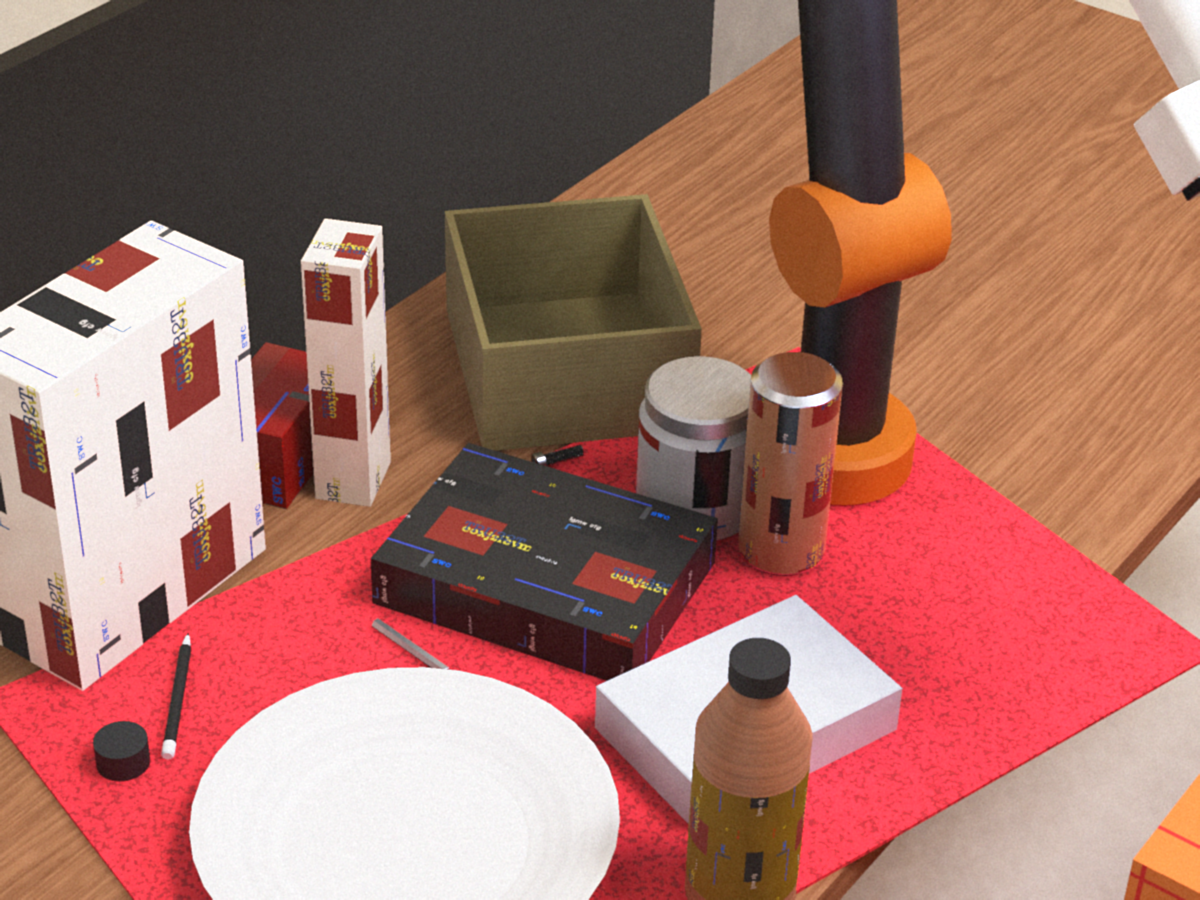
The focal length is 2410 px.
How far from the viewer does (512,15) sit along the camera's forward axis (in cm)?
207.3

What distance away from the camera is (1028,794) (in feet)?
7.386

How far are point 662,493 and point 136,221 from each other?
1.746 ft

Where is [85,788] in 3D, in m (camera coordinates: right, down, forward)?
(-0.278, 0.183, 1.305)

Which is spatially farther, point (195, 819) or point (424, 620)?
point (424, 620)

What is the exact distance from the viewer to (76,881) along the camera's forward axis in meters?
1.255

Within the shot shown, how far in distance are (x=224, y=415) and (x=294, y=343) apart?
623 mm

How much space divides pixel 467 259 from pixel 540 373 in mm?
162

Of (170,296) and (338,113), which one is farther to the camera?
(338,113)

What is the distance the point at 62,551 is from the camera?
1.302 meters

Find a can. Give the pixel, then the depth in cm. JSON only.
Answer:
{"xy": [789, 462], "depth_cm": 140.2}

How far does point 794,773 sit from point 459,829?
20.4cm

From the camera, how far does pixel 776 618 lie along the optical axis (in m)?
1.379

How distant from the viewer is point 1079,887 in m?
2.160

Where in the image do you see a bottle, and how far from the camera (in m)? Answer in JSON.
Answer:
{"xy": [749, 782], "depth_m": 1.171}

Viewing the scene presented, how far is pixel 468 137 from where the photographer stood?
6.857ft

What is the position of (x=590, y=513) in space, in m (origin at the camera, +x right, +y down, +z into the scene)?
(-0.006, 0.038, 1.445)

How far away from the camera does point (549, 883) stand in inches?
48.92

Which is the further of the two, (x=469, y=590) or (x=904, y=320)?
(x=904, y=320)
